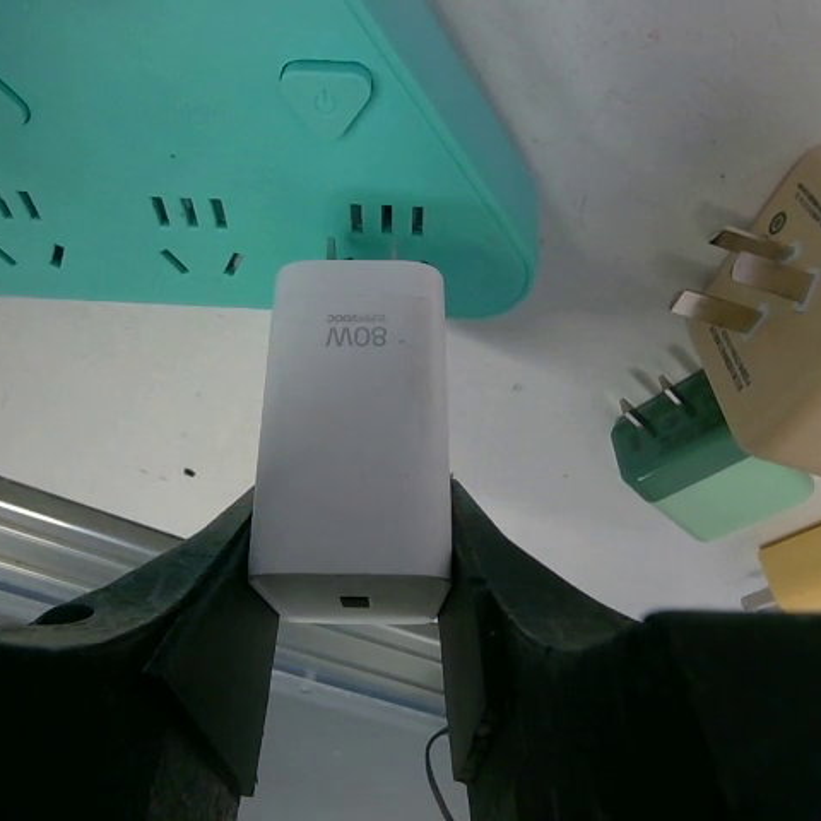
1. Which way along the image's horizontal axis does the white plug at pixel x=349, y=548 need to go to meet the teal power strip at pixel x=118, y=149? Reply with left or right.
left
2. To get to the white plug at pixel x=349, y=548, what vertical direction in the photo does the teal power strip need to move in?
down
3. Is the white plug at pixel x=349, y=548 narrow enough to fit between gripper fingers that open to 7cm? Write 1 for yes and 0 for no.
1
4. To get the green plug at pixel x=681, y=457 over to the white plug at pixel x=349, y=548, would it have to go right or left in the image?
left
